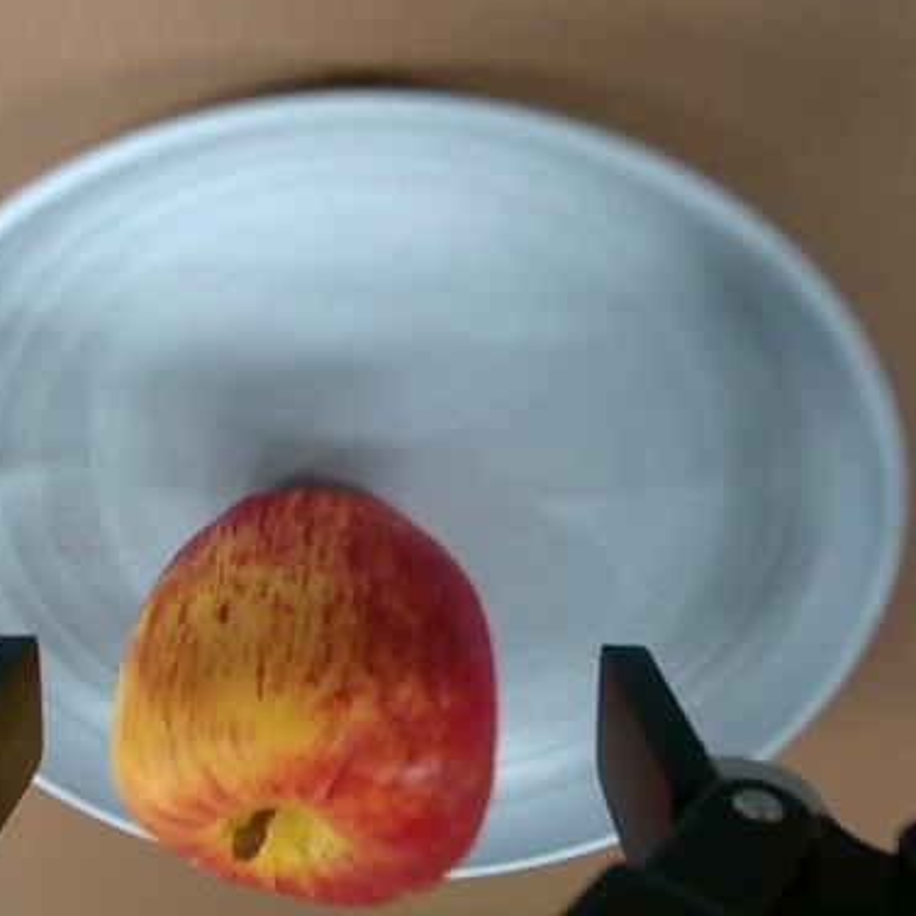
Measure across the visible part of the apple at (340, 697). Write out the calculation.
True size ≈ 6.7 cm
Edge pixels: (126, 650), (495, 732)
Apparent size = √((495 - 126)² + (732 - 650)²) = 378 px
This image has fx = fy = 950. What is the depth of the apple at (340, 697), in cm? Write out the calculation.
Depth = focal length × true size / apparent size = 950 × 6.7 / 378 = 16.8 cm
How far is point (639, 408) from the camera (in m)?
0.19
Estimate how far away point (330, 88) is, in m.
0.16
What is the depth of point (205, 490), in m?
0.20
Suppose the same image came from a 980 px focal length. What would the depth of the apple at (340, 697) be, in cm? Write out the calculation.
Depth = focal length × true size / apparent size = 980 × 6.7 / 378 = 17.4 cm
